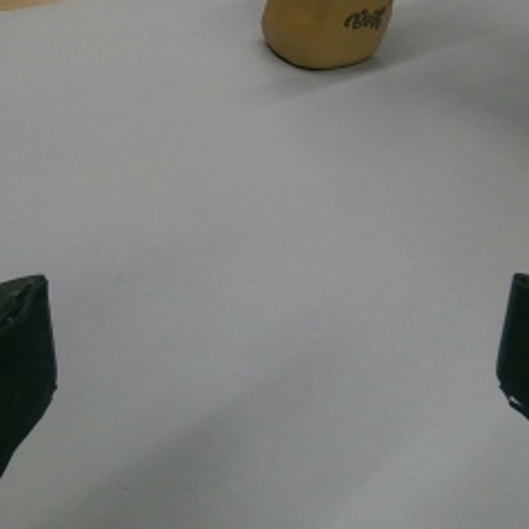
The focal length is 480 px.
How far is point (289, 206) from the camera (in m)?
0.221
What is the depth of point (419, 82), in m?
0.321
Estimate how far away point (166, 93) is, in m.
0.280
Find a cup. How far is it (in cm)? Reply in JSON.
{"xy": [325, 23], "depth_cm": 29.3}
